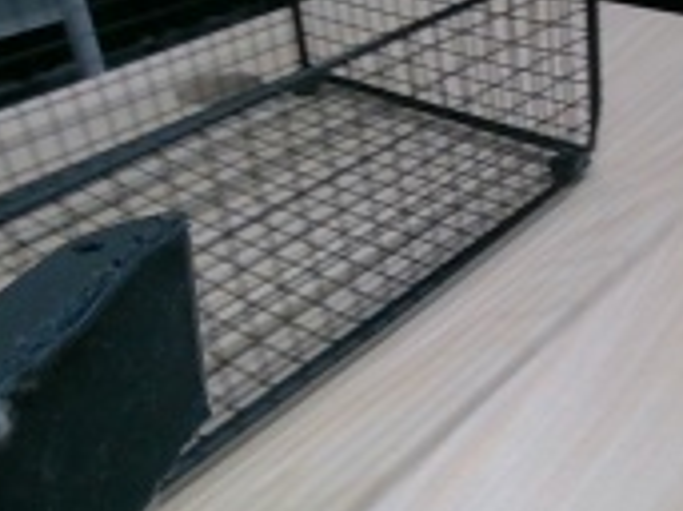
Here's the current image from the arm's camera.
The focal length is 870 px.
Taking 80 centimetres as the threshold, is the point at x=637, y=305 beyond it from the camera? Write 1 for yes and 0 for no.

0

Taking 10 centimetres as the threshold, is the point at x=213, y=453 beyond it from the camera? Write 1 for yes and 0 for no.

1

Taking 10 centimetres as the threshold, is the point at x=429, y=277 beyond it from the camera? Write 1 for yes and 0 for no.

1

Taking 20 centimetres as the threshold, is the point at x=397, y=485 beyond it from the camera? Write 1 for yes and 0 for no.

1

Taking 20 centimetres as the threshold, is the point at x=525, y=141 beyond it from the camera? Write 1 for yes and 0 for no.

1

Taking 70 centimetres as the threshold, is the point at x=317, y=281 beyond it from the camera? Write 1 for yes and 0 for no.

0

